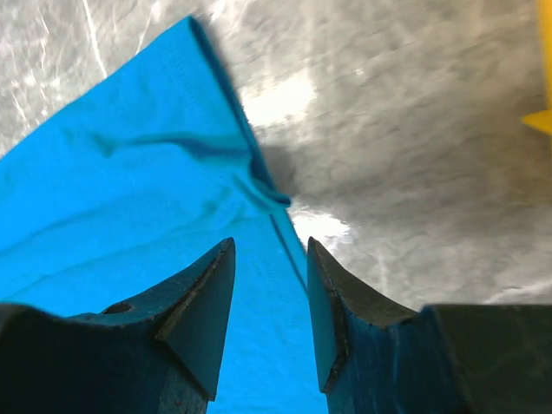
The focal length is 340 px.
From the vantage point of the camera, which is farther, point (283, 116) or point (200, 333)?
point (283, 116)

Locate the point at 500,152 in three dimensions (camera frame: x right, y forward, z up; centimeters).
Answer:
(9.0, 13.4, 2.2)

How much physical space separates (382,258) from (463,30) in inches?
4.01

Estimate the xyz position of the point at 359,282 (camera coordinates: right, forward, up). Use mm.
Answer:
(24, 96, -21)

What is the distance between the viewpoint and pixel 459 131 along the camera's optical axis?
13.6 cm

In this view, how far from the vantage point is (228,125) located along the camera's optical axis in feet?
0.546

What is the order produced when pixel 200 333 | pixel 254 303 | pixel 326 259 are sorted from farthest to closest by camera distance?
1. pixel 254 303
2. pixel 326 259
3. pixel 200 333

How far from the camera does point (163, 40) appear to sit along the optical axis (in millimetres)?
158

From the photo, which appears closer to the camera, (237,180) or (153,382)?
(153,382)

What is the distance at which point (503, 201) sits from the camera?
0.140 metres

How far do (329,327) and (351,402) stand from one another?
0.015 meters

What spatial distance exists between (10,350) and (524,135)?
0.160 meters

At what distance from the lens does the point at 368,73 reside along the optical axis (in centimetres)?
14.0

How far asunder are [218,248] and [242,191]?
40mm

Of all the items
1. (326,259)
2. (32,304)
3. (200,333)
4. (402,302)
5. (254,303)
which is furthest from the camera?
(32,304)

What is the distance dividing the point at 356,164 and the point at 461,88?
51 millimetres

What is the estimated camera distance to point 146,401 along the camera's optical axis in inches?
2.49

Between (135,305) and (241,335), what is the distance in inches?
5.92

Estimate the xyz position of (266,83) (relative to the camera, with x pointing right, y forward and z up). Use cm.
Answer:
(-0.4, 15.6, 5.6)

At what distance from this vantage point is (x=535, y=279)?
0.146 meters

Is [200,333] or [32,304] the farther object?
[32,304]

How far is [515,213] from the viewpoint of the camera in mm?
139

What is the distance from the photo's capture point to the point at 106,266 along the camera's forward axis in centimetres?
23.6
